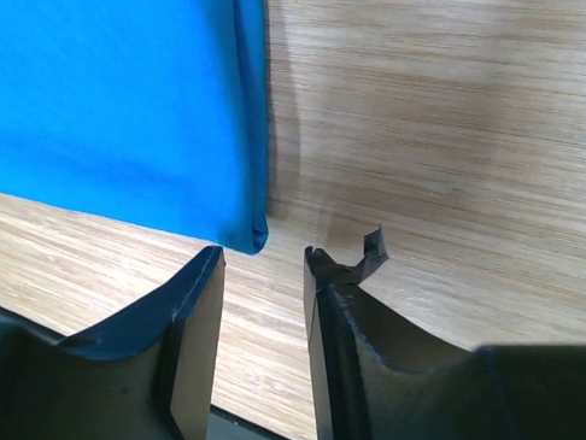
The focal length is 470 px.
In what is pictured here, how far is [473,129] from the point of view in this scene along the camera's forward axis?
11.9 centimetres

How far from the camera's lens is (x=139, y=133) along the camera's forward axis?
15.0 centimetres

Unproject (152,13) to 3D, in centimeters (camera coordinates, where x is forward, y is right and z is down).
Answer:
(12.8, -4.0, -5.8)

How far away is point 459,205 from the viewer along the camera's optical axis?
0.425 ft

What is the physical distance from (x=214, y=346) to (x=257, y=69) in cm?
7.7

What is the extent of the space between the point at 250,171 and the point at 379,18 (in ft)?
0.182

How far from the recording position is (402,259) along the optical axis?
0.145 m

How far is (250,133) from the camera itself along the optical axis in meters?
0.137

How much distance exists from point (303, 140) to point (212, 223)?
0.041 metres

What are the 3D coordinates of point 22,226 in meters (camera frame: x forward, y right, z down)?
(0.226, -0.134, 0.003)

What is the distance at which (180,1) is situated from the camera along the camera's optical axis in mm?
123

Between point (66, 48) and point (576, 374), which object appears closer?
point (576, 374)

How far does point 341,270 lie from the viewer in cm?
12.3

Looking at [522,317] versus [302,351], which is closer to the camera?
[522,317]

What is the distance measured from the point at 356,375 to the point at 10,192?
0.607ft

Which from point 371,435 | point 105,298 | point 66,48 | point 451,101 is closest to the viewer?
point 371,435

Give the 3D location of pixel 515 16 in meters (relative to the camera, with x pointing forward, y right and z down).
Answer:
(0.104, 0.049, -0.045)

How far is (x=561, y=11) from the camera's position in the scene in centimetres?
10.0

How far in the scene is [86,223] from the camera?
0.203 m

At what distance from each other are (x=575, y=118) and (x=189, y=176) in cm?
10.5

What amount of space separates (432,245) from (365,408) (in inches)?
3.32

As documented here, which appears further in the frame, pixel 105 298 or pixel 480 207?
pixel 105 298

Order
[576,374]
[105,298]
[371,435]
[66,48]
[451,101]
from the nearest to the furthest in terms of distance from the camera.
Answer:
[576,374] → [371,435] → [451,101] → [66,48] → [105,298]
